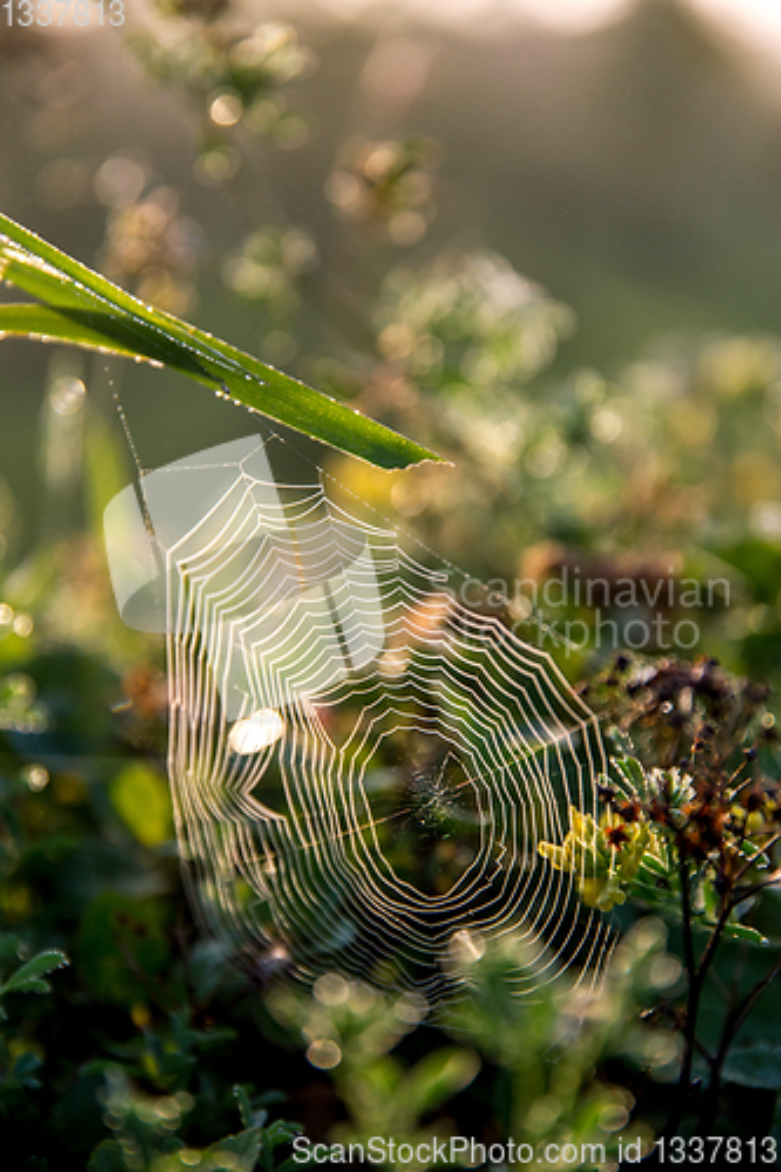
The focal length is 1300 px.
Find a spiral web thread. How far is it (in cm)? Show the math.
Pixel: (355, 739)
Opposite edges: (158, 472), (533, 987)
Span in the image = √((533 − 158)² + (987 − 472)²) = 637 px
True span ≈ 25.8 cm
Distance = focal length × true span / span in the image = 1300 × 25.8 / 637 = 52.7 cm
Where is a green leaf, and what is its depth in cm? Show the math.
Pixel: (439, 1077)
Opposite edges: (411, 1100), (472, 1053)
Span in the image = √((472 − 411)² + (1100 − 1053)²) = 77 px
True span ≈ 2.3 cm
Distance = focal length × true span / span in the image = 1300 × 2.3 / 77 = 38.8 cm
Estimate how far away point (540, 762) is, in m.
0.465
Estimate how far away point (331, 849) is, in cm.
51.3
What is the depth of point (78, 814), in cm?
61.2
